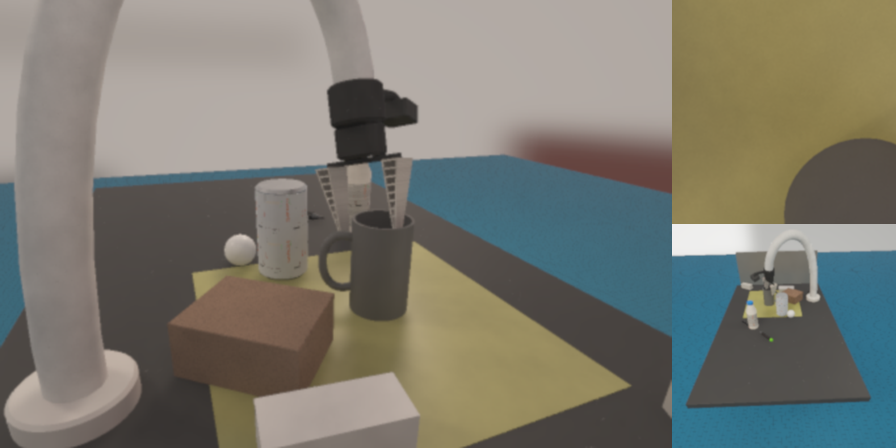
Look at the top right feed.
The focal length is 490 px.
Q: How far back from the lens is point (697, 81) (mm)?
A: I'd estimate 200 mm.
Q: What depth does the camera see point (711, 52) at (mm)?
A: The camera is 197 mm from point (711, 52).
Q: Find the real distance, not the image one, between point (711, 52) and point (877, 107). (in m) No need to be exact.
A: approx 0.07 m
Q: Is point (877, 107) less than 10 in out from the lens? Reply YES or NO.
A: YES.
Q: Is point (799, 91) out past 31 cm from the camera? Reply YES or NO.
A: NO.
